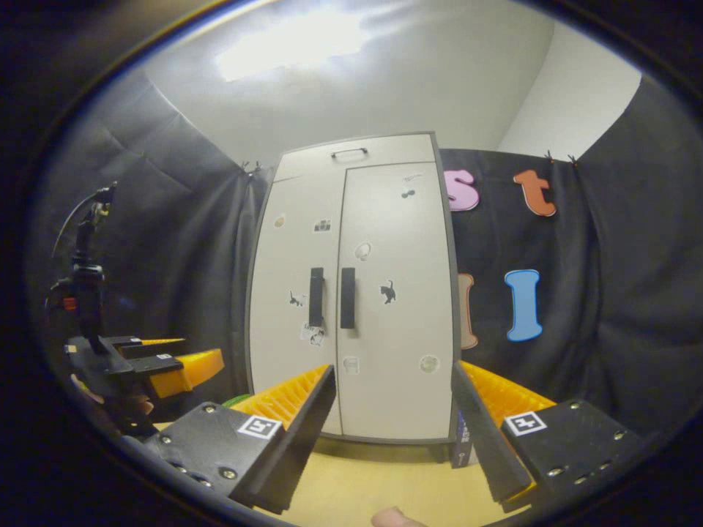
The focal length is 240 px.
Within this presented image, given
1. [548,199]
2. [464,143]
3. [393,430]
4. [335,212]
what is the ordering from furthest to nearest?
[464,143] → [548,199] → [335,212] → [393,430]

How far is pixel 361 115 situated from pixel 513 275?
1806 mm

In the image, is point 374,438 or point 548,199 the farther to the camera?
point 548,199

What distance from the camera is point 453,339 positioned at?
0.413 metres

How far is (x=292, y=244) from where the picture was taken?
57.8cm

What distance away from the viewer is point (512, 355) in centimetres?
65.4

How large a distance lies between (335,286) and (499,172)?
905 millimetres

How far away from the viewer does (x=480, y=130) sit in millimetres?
1596

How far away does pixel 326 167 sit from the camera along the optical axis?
0.652 meters

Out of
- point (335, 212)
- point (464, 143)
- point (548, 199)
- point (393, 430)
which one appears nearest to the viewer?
point (393, 430)

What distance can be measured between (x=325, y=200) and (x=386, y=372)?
487 mm

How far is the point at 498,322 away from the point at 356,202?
66.6 centimetres

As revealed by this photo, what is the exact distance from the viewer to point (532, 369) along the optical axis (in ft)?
2.012

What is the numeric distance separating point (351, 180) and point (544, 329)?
900 millimetres

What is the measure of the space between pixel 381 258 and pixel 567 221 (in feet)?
2.885

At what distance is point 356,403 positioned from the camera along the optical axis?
0.410m

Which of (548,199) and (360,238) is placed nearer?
(360,238)

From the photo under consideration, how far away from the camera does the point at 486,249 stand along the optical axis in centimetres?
75.6

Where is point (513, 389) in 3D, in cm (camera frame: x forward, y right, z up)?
(8.2, 8.0, -7.4)

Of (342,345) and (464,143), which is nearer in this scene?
(342,345)

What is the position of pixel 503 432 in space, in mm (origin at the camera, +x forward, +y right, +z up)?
(53, 55, -75)

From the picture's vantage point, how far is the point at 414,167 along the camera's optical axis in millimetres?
553

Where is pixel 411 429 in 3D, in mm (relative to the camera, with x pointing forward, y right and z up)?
(366, 108, -398)
